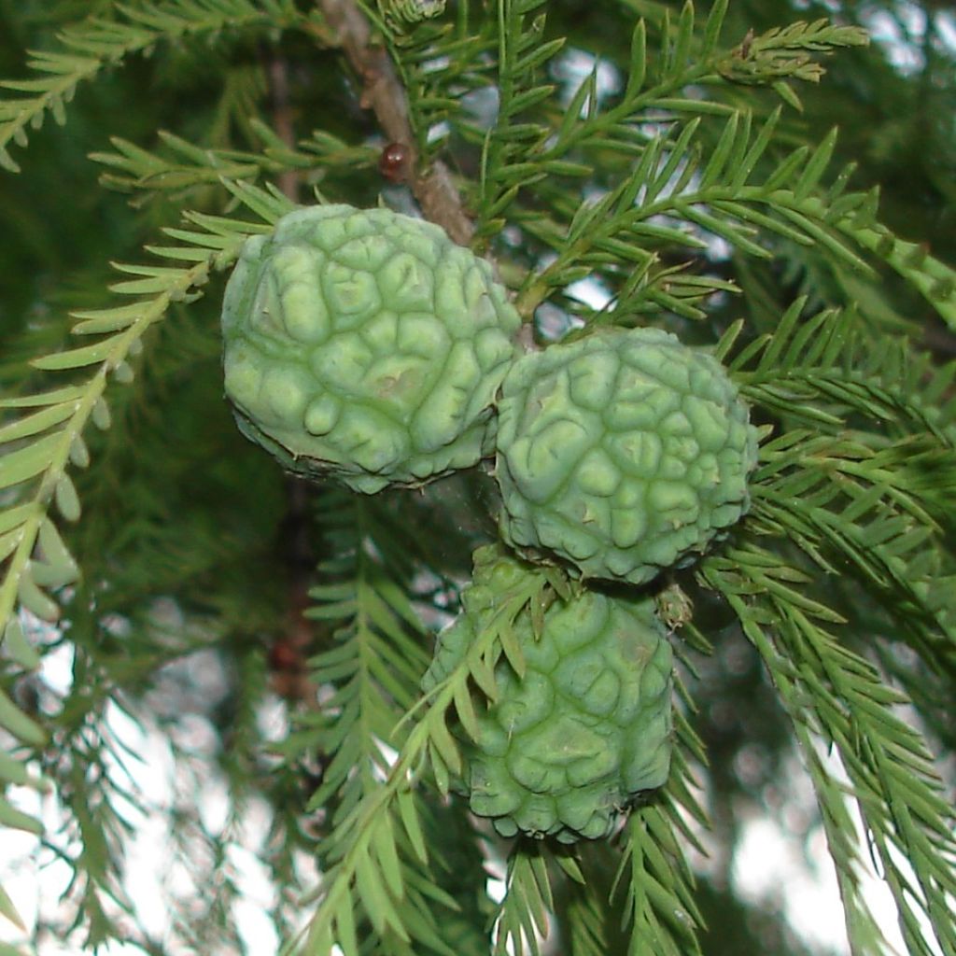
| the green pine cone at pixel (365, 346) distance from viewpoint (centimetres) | 15.4 |
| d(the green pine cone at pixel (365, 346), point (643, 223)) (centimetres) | 3.0 |
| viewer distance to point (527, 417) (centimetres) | 15.5 |
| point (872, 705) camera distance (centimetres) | 15.7 |
